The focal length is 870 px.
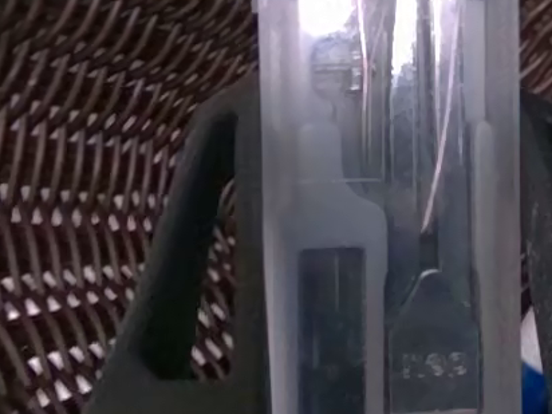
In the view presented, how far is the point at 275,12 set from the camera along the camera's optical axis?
141 mm

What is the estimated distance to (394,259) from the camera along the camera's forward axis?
14.3 cm

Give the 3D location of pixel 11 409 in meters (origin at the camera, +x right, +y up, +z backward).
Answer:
(-0.058, -0.044, -0.196)

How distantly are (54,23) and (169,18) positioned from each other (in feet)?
0.10

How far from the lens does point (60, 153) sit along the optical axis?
235 mm

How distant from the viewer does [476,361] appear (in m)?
0.15

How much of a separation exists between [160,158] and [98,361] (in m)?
0.07

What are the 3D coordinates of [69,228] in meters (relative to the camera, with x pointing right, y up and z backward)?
(-0.055, -0.005, -0.235)

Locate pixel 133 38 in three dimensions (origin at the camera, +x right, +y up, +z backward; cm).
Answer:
(-3.7, 4.5, -22.7)

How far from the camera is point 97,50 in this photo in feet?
0.74

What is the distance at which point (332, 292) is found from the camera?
0.14 meters

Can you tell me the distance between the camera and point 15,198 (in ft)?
0.75

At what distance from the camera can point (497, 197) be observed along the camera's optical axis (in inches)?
5.68

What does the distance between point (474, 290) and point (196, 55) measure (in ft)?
0.41

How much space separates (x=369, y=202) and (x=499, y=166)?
23 millimetres

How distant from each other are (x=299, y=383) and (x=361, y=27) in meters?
0.06

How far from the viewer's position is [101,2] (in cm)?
21.3
